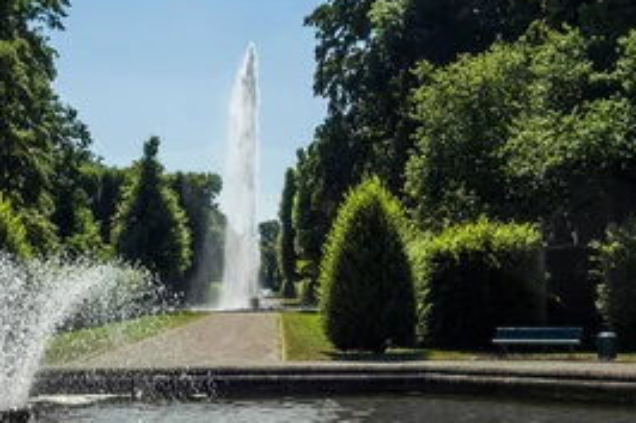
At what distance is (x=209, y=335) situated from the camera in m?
39.5

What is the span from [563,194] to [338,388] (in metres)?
16.9

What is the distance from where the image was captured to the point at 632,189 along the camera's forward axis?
36855 millimetres

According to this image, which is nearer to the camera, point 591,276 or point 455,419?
point 455,419

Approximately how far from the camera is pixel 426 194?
42096 millimetres

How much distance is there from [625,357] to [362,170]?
88.9 ft

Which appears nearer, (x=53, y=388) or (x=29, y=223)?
(x=53, y=388)

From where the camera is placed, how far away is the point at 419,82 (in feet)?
165

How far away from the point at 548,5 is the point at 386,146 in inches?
399

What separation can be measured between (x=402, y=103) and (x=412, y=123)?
1.03 metres

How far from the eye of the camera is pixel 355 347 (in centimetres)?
2933

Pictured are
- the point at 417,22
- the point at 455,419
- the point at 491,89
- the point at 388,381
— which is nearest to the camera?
the point at 455,419

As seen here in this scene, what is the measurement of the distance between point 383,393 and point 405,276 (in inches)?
283

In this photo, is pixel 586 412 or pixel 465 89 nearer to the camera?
pixel 586 412

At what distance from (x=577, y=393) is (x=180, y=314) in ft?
151

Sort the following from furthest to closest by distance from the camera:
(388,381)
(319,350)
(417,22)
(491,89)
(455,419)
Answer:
(417,22) → (491,89) → (319,350) → (388,381) → (455,419)

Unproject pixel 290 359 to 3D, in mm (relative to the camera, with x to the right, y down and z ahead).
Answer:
(-568, 3037, 27160)

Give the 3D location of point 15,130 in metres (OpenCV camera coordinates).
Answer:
(-11.20, -3.02, 48.41)

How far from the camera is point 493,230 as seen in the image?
31252 millimetres

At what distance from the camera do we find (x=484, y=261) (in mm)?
30744

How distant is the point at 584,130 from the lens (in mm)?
35832

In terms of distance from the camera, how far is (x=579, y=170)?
118ft

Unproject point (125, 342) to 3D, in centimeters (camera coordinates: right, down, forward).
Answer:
(-521, 357, 3559)
